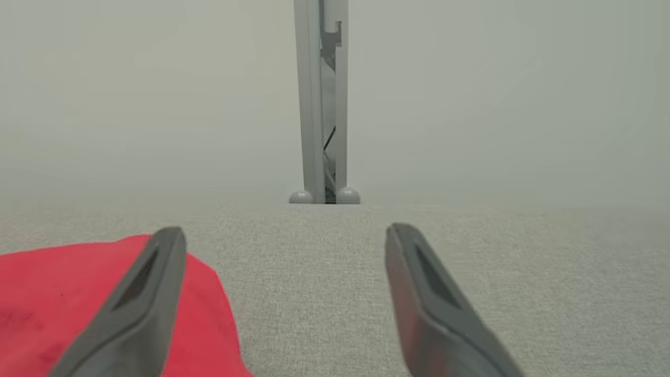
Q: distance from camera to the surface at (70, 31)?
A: ~0.694 m
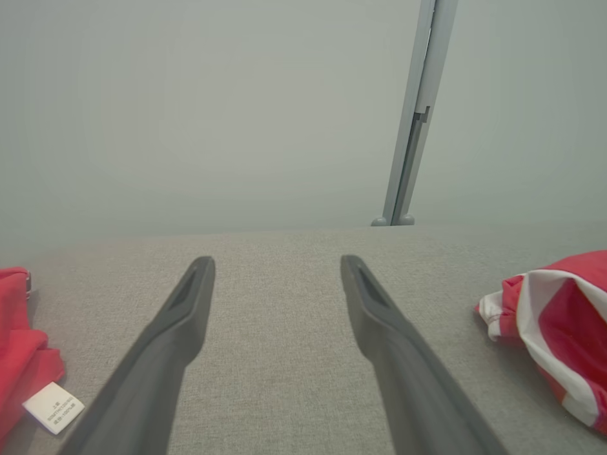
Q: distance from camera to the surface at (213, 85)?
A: ~0.606 m
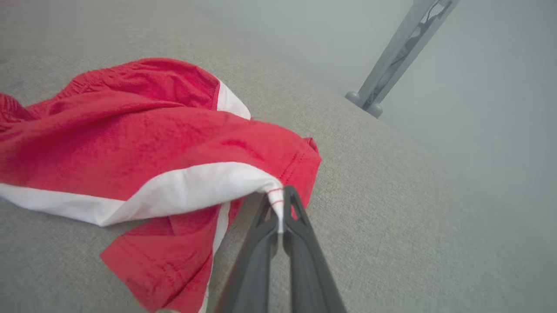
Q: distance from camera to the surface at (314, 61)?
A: ~0.605 m
